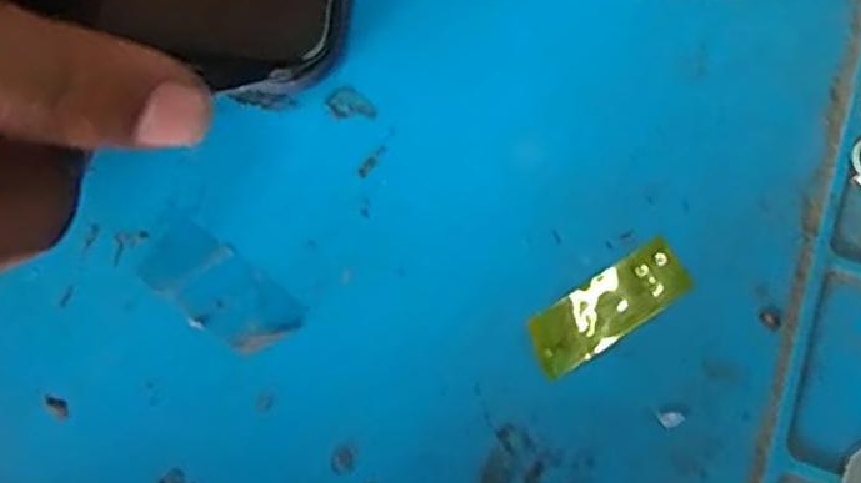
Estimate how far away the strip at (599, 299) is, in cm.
13.7
